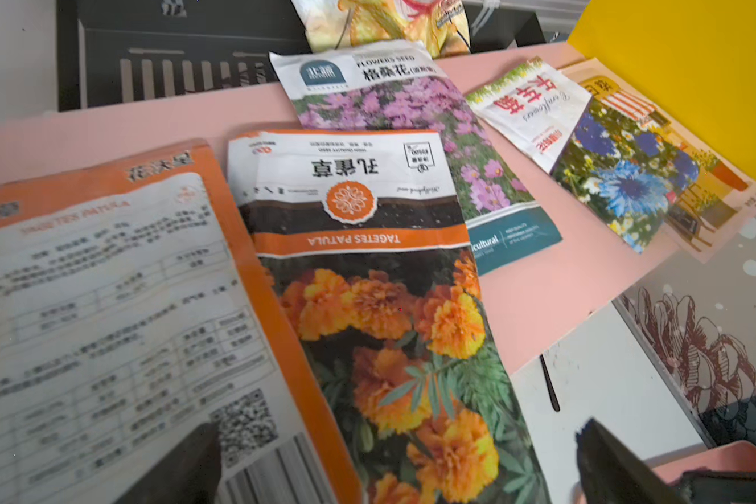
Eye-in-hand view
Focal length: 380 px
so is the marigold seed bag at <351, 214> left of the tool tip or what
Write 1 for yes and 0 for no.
1
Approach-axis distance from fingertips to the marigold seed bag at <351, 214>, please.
About 95 millimeters along the axis.
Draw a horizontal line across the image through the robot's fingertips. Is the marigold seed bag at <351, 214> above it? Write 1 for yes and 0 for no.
1.
